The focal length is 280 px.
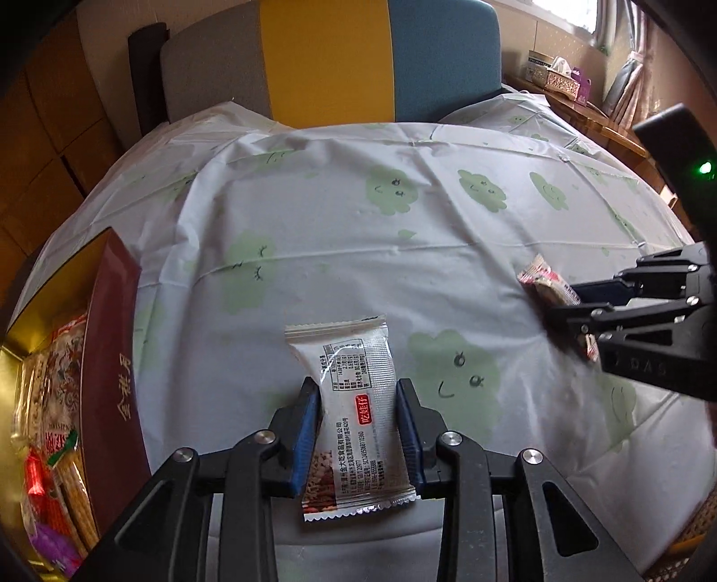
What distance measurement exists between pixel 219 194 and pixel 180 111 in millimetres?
778

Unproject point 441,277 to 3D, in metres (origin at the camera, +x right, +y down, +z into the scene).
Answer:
(0.054, -0.022, 0.168)

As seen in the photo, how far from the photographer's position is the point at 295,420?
8.8 centimetres

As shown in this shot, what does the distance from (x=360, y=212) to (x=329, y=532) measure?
0.206m

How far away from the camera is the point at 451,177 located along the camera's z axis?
0.230 m

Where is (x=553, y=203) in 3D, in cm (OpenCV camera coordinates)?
(20.6, -11.4, 21.7)

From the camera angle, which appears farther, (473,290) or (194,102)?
(194,102)

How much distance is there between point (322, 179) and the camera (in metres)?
0.227

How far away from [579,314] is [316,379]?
0.151m

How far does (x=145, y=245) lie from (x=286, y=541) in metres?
0.264

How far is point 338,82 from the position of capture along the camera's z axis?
0.590 meters

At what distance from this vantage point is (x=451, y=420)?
12.2cm

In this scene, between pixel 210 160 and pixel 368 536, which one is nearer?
pixel 368 536

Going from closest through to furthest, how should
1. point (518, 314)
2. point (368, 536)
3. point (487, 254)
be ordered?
point (368, 536) < point (518, 314) < point (487, 254)

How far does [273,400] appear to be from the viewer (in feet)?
0.423

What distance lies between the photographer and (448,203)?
0.681ft

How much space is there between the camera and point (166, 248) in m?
0.194

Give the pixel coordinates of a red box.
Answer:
(112,358)
